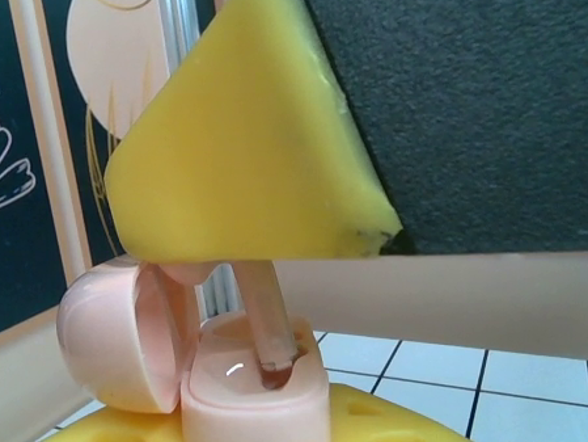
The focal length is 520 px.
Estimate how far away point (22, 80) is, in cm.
56.5
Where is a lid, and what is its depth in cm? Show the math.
Location: (128, 320)
Edge pixels: (104, 403), (146, 264)
Size in the image = sqrt((146 - 104)^2 + (403 - 264)^2) = 145 px
Actual size ≈ 2.0 cm
Distance from the camera = focal length * actual size / size in the image = 520 * 2.0 / 145 = 7.2 cm
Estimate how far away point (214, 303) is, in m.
0.85
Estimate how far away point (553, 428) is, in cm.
45.3
